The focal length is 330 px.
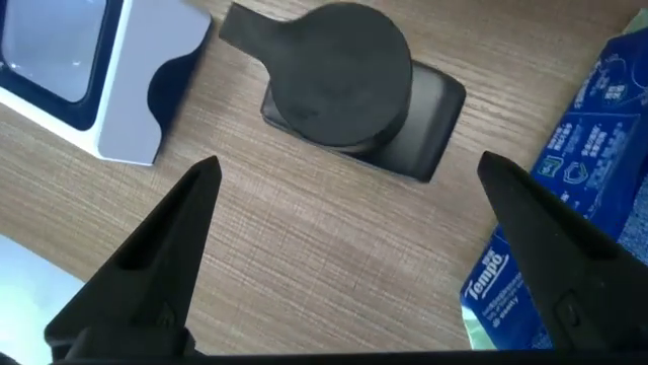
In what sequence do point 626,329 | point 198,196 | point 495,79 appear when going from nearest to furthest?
1. point 626,329
2. point 198,196
3. point 495,79

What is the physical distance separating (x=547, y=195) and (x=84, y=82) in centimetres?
21.2

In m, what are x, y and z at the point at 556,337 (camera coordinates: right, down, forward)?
(0.057, 0.038, 0.080)

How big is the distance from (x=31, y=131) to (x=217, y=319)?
8.06 inches

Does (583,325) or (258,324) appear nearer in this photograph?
(583,325)

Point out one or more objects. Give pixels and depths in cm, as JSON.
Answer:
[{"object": "blue packet", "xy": [587, 203], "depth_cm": 14.1}]

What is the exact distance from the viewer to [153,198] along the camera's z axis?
237 mm

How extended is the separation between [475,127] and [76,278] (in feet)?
1.015

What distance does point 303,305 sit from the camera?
0.220 meters

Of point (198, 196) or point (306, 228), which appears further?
point (306, 228)

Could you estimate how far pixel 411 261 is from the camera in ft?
0.670

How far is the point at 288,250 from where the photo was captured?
0.219 meters

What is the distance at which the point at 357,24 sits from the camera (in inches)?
2.84

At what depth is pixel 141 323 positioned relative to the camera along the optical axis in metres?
0.066

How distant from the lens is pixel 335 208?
0.693 feet

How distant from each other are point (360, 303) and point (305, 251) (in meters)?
0.048

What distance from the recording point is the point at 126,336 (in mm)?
60

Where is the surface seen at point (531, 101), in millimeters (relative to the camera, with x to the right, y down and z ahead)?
(118, -46, 186)
